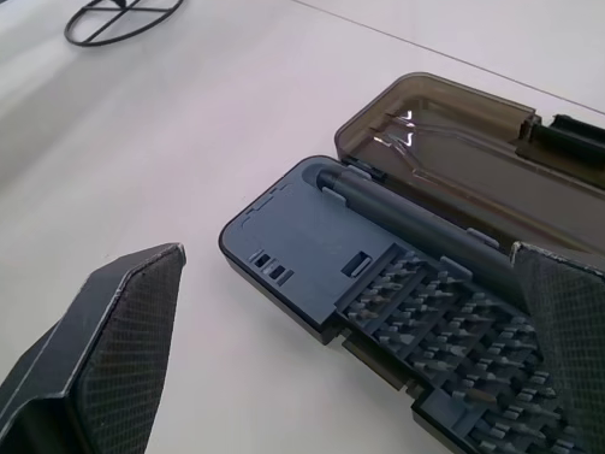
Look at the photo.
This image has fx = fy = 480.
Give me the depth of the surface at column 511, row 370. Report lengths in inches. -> 7.1
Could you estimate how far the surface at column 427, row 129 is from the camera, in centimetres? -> 28.8
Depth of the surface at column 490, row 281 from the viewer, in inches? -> 8.0
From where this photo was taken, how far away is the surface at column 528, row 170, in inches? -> 10.0
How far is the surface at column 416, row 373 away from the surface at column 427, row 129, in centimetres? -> 15.7
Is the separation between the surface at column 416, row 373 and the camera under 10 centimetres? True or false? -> False.
